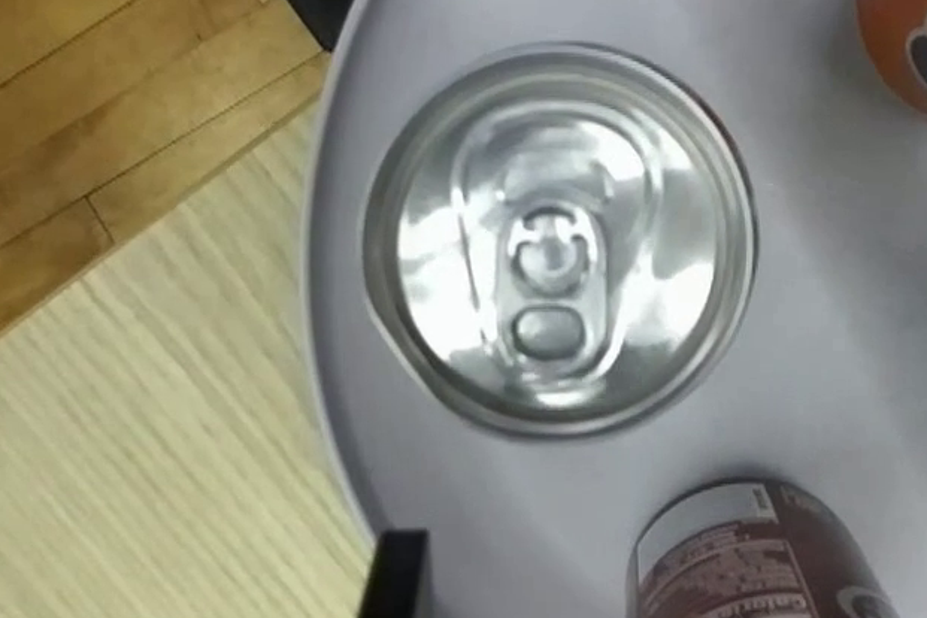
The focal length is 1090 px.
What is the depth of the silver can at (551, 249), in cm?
14.9
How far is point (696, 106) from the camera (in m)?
0.142
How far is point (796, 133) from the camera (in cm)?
24.2
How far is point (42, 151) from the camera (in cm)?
98.5
